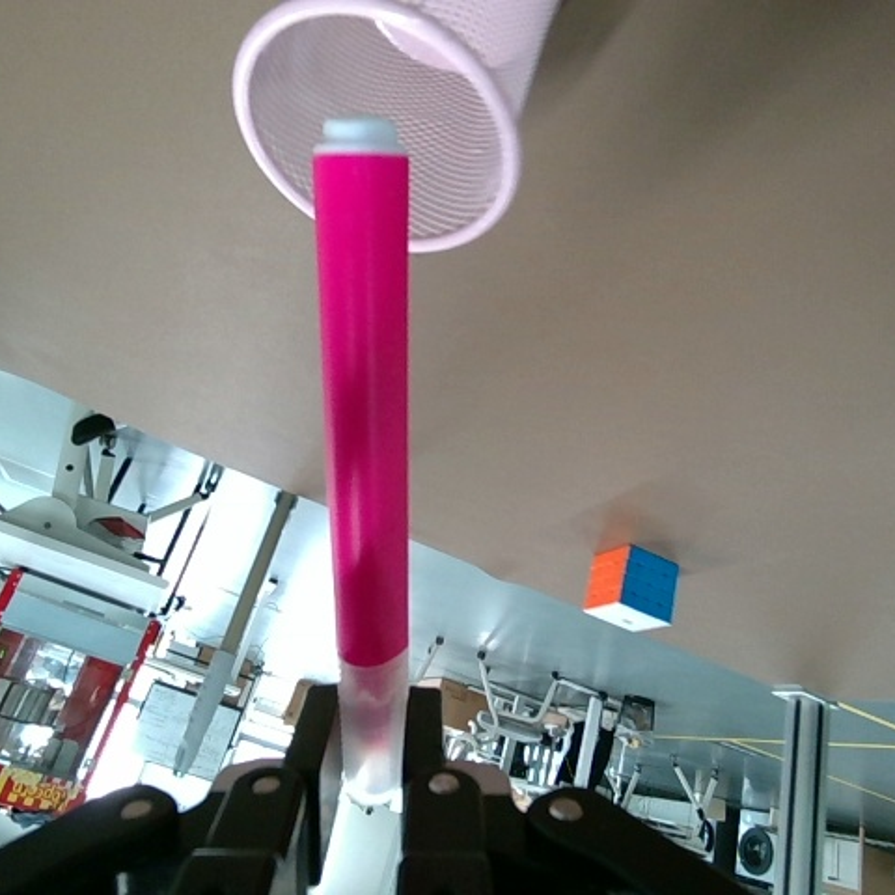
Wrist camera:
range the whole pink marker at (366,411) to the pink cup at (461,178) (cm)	15.8
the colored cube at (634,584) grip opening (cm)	8.2
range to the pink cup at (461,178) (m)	0.248
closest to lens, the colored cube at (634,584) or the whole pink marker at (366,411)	whole pink marker
